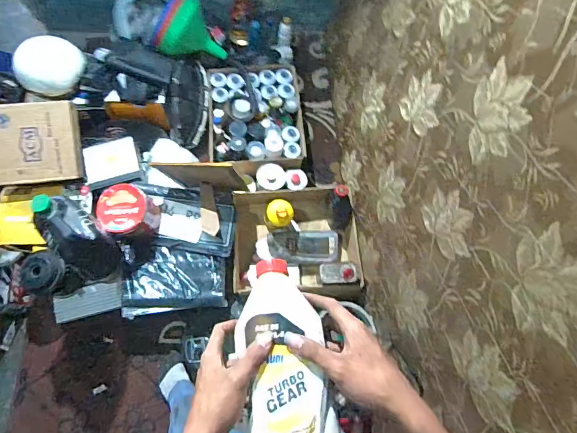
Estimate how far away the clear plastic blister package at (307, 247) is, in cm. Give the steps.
Edges: (268, 247), (339, 248)
Real span ≈ 25.5 cm
Apparent span = √((339 − 268)² + (248 − 247)²) = 71 px
Focal length ≈ 380 px
Depth = focal length × real span ÷ apparent span = 380 × 25.5 ÷ 71 = 136.5 cm
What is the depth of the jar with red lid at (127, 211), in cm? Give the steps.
Edges: (94, 211), (161, 211)
Real span ≈ 21.4 cm
Apparent span = 161 − 94 = 67 px
Depth = focal length × real span ÷ apparent span = 380 × 21.4 ÷ 67 = 121.4 cm
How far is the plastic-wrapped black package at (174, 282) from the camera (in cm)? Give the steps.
Edges: (122, 286), (227, 274)
Real span ≈ 34.4 cm
Apparent span = √((227 − 122)² + (286 − 274)²) = 106 px
Depth = focal length × real span ÷ apparent span = 380 × 34.4 ÷ 106 = 123.3 cm
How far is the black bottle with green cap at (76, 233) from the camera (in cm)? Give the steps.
Edges: (35, 197), (112, 274)
Real span ≈ 28.1 cm
Apparent span = √((112 − 35)² + (274 − 197)²) = 109 px
Depth = focal length × real span ÷ apparent span = 380 × 28.1 ÷ 109 = 98.0 cm
